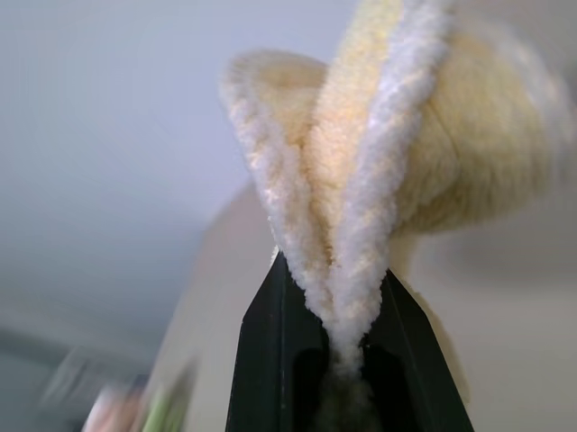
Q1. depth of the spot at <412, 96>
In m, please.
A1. Maybe 0.068 m.

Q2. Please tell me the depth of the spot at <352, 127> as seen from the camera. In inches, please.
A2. The depth is 2.9 in.

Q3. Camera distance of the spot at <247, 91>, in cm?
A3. The camera is 8.8 cm from the spot at <247, 91>.

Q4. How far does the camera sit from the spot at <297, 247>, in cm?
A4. Maybe 6.5 cm.

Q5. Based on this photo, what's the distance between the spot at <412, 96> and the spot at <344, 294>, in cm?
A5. About 4.0 cm.

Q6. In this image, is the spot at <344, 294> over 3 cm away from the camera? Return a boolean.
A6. true

